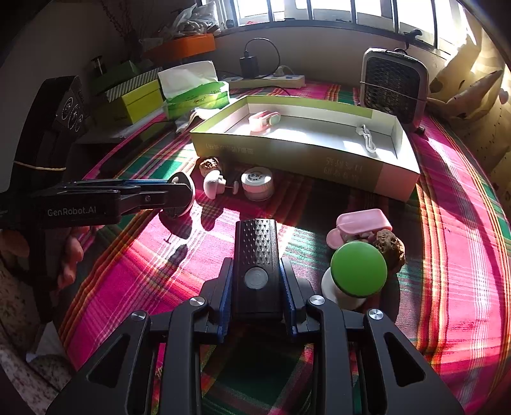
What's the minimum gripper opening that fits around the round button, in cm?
1.3

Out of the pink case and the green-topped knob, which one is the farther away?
pink case

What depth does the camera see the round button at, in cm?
10.4

